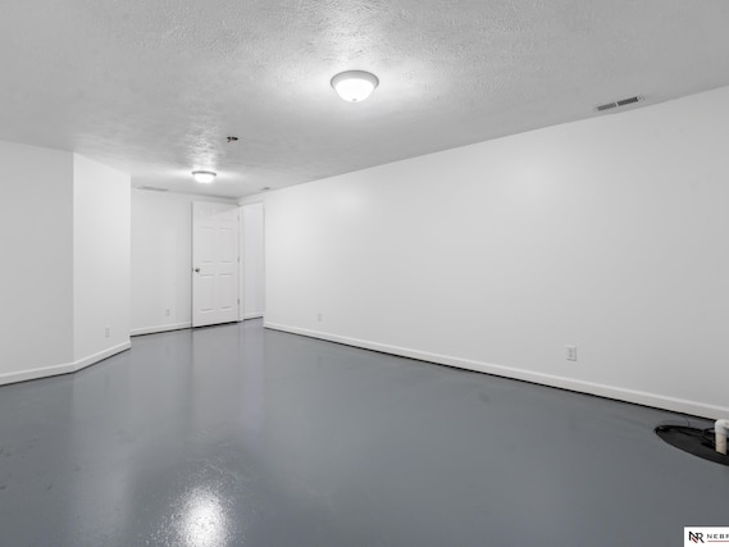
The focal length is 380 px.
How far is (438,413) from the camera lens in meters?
2.93

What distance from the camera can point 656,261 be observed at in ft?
9.99

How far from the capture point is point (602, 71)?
8.19ft

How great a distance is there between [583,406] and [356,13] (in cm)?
319

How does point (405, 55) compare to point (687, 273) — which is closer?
point (405, 55)

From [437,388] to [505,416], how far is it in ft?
2.41

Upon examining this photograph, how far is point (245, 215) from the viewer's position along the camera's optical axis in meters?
7.61

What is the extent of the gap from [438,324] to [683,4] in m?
3.16

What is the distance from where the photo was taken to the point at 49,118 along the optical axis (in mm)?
2972

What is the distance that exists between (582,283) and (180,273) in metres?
5.88

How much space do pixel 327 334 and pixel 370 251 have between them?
146cm

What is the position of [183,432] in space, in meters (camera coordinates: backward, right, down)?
(-2.53, -1.24, 1.09)

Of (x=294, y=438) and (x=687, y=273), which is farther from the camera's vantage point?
(x=687, y=273)

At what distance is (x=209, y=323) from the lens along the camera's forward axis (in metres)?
6.64

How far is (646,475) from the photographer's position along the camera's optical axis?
6.88ft

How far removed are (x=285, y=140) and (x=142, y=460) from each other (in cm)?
292

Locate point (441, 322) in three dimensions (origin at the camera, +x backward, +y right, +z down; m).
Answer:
(-4.31, 0.86, 0.55)

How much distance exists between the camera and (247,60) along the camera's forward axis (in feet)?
7.34

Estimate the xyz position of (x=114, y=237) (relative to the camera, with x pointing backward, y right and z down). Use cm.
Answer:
(-461, -314, -45)

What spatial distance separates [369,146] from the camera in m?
4.03

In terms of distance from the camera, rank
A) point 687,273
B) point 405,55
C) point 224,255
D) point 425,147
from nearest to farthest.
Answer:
1. point 405,55
2. point 687,273
3. point 425,147
4. point 224,255

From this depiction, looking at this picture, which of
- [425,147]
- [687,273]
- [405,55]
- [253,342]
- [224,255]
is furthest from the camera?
[224,255]
